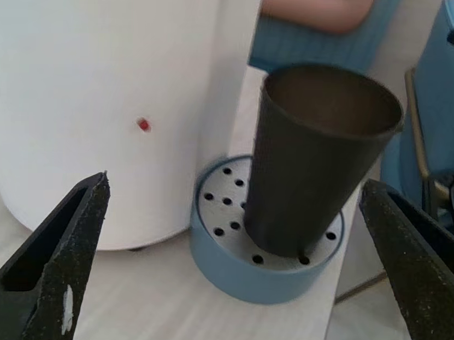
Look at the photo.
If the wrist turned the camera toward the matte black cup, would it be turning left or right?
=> Right
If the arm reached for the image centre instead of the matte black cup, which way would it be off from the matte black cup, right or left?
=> Left
